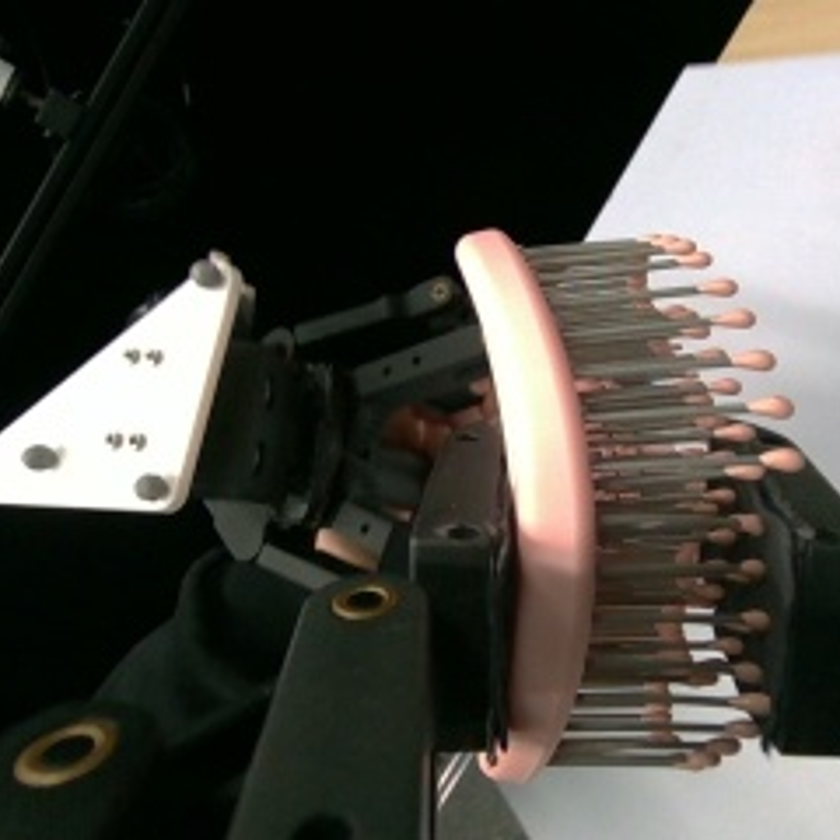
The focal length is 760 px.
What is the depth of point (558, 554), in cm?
8.0
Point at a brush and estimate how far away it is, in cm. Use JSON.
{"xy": [624, 411], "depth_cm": 9.4}
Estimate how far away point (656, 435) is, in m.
0.093
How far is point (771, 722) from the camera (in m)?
0.083
